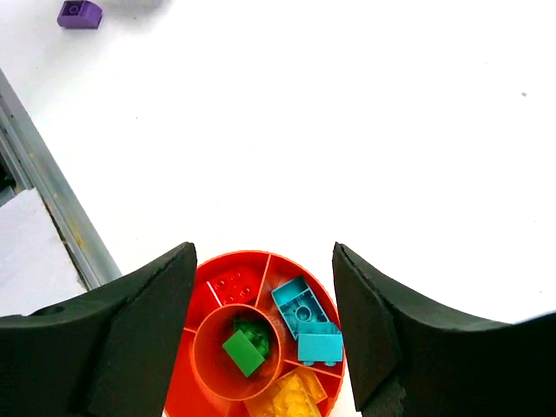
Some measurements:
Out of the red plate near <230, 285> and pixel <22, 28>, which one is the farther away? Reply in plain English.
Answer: It's pixel <22, 28>.
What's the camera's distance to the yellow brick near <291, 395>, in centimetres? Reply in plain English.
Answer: I'd say 24.9 centimetres.
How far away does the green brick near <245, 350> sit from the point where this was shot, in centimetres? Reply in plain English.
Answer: About 25.9 centimetres.
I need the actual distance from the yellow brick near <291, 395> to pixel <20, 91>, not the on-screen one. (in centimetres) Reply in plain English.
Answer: Estimated: 55.8 centimetres.
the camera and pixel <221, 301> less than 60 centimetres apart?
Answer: Yes.
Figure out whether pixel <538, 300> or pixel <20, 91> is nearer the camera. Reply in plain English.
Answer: The nearer one is pixel <538, 300>.
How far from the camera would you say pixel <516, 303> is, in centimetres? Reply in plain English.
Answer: The depth is 31.7 centimetres.
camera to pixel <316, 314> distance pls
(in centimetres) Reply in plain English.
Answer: The depth is 27.5 centimetres.
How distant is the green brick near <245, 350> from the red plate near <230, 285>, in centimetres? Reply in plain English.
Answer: About 5.6 centimetres apart.
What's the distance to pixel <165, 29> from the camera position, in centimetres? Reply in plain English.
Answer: That's 48.6 centimetres.
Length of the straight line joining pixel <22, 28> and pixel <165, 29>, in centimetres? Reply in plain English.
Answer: They're about 25.1 centimetres apart.
